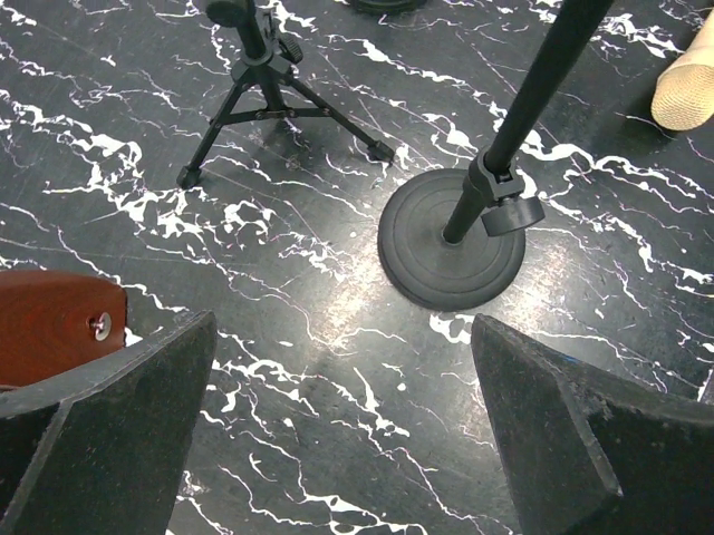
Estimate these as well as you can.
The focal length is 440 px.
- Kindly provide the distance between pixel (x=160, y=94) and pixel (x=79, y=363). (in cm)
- approximately 24 centimetres
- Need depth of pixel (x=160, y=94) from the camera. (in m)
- approximately 0.39 metres
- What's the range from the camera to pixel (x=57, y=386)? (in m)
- approximately 0.08 metres
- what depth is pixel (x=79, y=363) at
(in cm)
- approximately 31 centimetres
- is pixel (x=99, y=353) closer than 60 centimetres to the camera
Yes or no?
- yes
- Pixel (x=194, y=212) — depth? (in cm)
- approximately 37 centimetres
